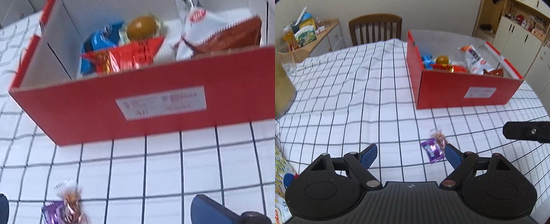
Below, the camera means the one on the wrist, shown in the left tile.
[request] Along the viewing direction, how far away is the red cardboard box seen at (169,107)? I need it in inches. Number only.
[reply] 10.3
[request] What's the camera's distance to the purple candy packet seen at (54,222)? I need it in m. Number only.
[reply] 0.266
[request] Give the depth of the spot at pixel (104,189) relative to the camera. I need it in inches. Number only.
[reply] 11.2
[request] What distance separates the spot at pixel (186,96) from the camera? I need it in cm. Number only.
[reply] 24.7
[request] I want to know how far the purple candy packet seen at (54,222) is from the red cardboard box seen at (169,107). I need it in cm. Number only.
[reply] 16.1
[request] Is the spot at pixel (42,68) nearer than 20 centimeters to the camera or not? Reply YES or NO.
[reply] NO
